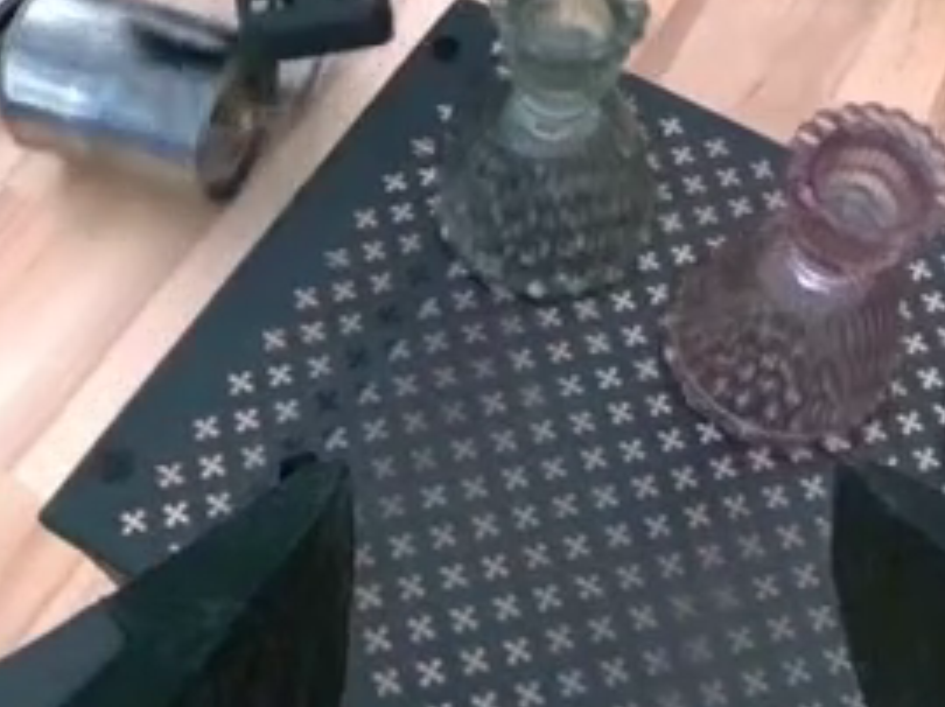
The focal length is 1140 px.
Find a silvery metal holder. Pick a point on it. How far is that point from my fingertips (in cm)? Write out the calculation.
Where the fingertips would meet: at (604, 521), depth ≈ 11.0 cm
Silvery metal holder: at (134, 89), depth ≈ 43.1 cm
Forward = object depth - fingertip depth = 43.1 - 11.0 = 32.1 cm
Right of the fingertips ≈ -14.9 cm
Down from the fingertips ≈ -10.8 cm
Total distance = √(forward² + right² + down²) = √(32.1² + (-14.9)² + (-10.8)²) = 37.0 cm
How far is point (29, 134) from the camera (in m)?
0.441
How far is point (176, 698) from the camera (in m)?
0.062
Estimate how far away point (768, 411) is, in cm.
31.5
